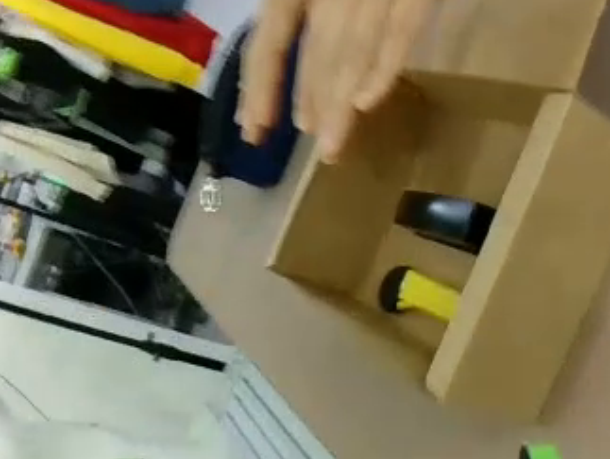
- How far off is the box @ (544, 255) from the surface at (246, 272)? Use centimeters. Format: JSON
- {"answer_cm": 45.9}
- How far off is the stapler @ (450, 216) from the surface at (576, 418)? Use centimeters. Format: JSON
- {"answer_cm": 15.7}
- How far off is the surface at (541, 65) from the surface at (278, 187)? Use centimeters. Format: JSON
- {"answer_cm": 44.1}
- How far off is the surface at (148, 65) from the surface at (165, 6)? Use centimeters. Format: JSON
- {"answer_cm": 19.0}
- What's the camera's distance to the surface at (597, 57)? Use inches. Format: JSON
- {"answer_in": 17.3}
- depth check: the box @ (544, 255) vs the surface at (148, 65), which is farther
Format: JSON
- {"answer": "surface at (148, 65)"}
